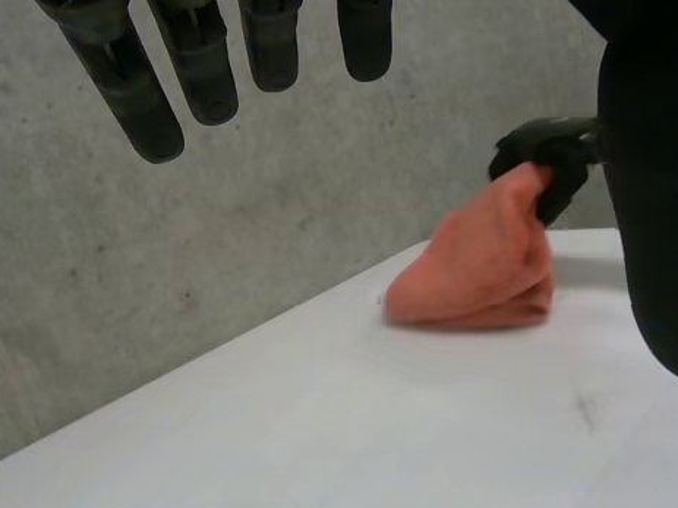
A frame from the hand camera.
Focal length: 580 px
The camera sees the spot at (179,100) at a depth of 0.734 meters.
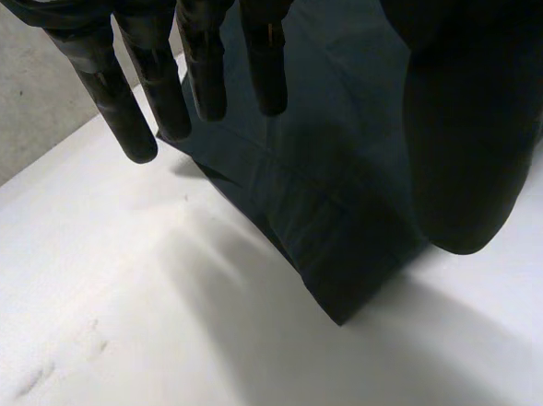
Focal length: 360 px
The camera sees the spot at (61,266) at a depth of 0.312 meters.
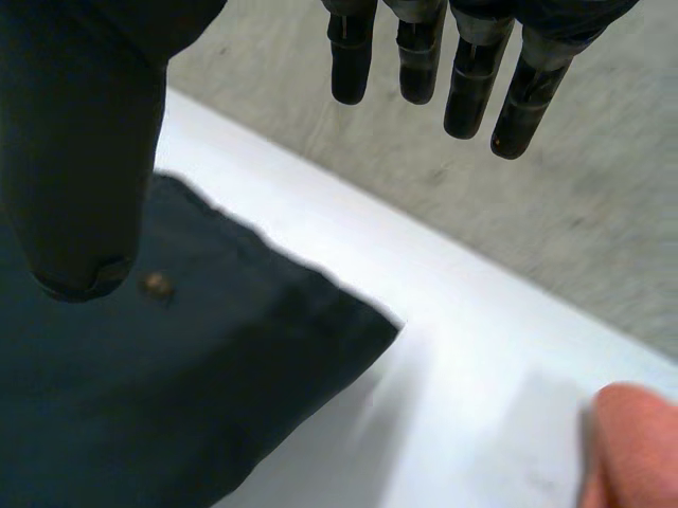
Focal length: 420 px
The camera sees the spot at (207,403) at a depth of 0.169 meters.
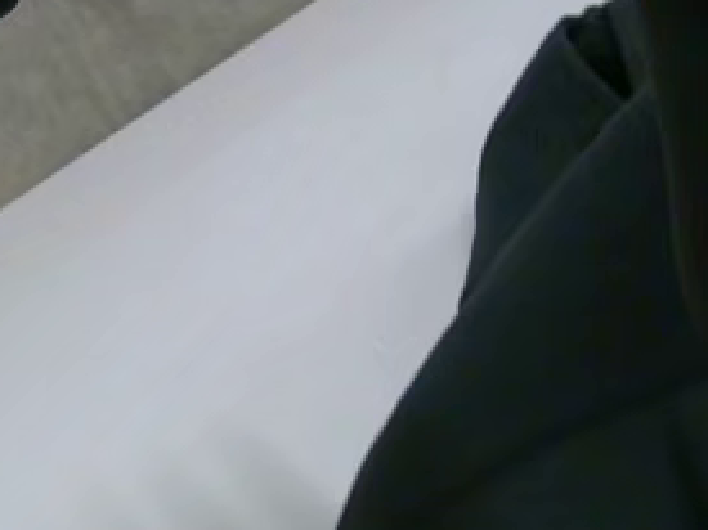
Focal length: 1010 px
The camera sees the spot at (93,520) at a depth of 0.370 meters.
